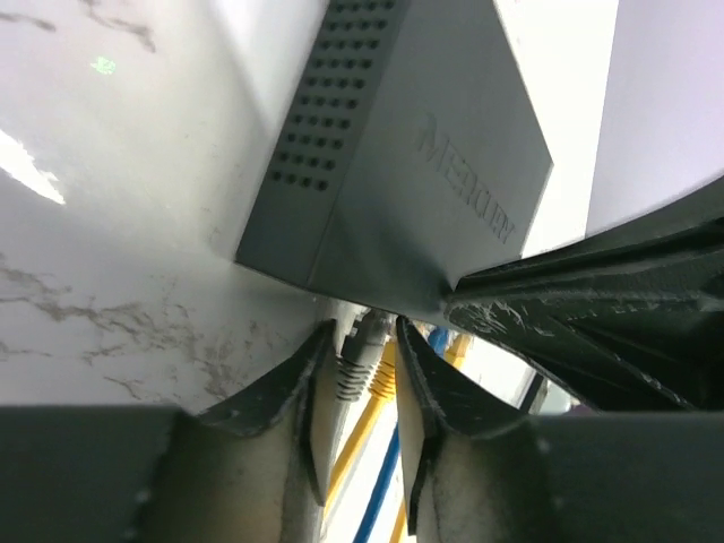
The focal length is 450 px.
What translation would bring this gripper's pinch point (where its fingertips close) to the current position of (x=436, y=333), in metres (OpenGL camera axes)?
(0.032, -0.008, -0.048)

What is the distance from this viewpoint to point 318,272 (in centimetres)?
10.0

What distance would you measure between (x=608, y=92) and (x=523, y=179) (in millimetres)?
342

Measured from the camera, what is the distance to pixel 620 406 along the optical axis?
5.51 inches

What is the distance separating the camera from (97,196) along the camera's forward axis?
8.1 centimetres

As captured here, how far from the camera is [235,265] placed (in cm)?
11.2

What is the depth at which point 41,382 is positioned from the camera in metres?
0.082

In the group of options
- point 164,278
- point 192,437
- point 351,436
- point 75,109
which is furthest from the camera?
point 351,436

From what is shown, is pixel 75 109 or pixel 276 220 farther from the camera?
pixel 276 220

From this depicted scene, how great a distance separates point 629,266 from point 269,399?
0.105 metres

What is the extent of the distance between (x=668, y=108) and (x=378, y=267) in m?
0.479

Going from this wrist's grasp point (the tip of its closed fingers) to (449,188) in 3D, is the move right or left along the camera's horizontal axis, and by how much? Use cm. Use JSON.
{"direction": "right", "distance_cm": 2.7}

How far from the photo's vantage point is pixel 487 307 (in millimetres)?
149

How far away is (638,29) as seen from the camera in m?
0.415

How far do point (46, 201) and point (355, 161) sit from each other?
59 millimetres

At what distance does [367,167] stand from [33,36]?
6.4 cm

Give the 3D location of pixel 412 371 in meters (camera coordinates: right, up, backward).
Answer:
(0.010, -0.022, -0.099)

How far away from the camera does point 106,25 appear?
7.5 centimetres

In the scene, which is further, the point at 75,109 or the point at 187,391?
the point at 187,391

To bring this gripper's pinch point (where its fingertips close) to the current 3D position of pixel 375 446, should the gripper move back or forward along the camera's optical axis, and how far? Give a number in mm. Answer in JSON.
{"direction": "forward", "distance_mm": 59}

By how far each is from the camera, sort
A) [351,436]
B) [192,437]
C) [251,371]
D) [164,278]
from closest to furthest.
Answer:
[192,437] → [164,278] → [251,371] → [351,436]

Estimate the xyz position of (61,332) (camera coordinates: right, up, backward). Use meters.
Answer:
(-0.058, -0.011, -0.083)

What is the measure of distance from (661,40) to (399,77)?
44.3cm

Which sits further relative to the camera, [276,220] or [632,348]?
[632,348]

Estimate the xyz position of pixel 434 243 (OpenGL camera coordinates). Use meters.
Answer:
(0.021, 0.010, -0.143)

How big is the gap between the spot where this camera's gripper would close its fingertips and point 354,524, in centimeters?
12.3

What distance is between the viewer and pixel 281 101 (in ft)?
0.359
